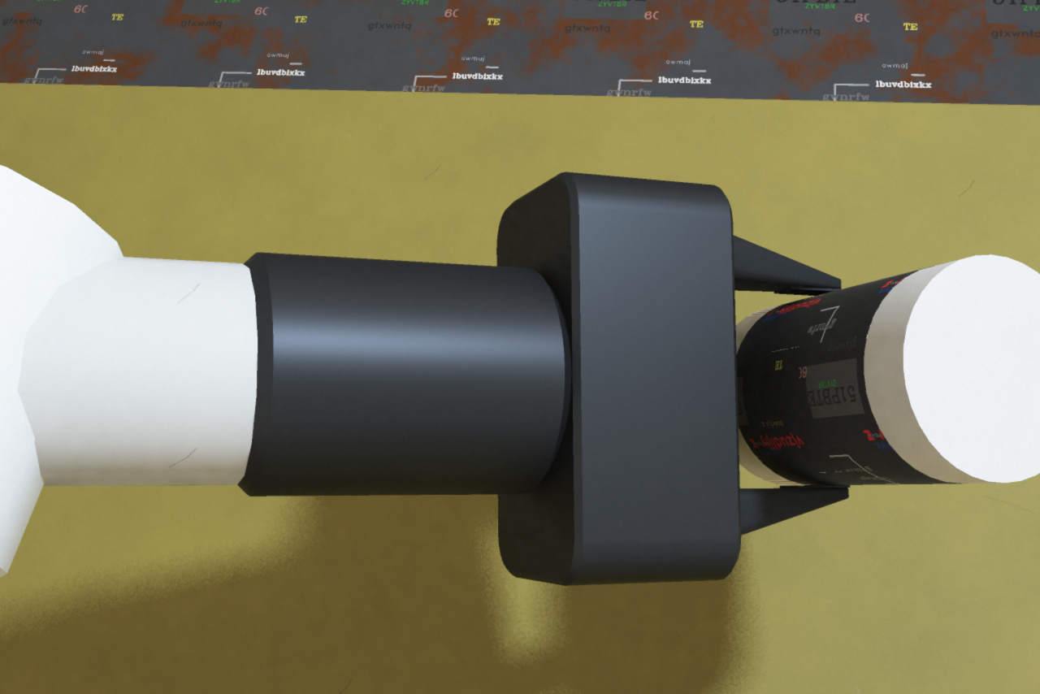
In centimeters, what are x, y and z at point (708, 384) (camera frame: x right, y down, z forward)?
(4.7, 0.9, 31.8)

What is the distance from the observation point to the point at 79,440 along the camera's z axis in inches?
10.70

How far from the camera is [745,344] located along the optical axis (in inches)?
14.43

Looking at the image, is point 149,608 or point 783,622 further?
point 149,608

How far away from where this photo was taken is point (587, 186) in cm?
31.4

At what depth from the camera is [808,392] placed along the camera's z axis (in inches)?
13.02

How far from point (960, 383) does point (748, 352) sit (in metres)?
0.074

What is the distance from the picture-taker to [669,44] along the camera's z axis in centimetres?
148.9

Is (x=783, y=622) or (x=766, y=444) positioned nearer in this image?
(x=766, y=444)

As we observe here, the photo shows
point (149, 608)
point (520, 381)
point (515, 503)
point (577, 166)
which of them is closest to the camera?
point (520, 381)

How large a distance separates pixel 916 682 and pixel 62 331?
0.976 feet

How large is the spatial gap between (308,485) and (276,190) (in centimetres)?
27.0

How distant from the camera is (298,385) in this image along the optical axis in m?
0.281

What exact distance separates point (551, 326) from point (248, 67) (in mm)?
1335

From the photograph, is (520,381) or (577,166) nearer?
(520,381)

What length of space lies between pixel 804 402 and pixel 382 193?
0.832ft

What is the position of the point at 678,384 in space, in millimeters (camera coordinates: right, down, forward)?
(39, 9, 315)

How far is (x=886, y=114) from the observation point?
520mm

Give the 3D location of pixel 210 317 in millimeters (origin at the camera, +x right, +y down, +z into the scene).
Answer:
(-68, -7, 281)

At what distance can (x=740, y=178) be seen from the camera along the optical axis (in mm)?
516

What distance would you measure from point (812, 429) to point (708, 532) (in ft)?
0.142

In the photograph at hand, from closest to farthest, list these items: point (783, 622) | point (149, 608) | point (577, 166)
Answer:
point (783, 622) < point (149, 608) < point (577, 166)

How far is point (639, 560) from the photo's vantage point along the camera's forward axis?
1.010 feet
